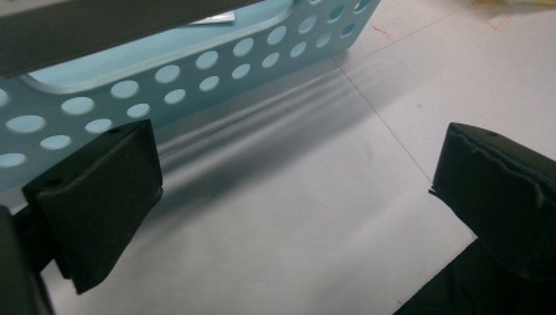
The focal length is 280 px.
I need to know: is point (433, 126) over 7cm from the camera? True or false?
true
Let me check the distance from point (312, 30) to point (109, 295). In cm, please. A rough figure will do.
Roughly 13cm.
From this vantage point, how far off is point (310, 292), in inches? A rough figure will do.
The depth is 4in.
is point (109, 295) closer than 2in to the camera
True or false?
false
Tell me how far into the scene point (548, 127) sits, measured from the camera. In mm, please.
It's 162mm away.
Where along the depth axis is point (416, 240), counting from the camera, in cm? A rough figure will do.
I'd say 13cm.
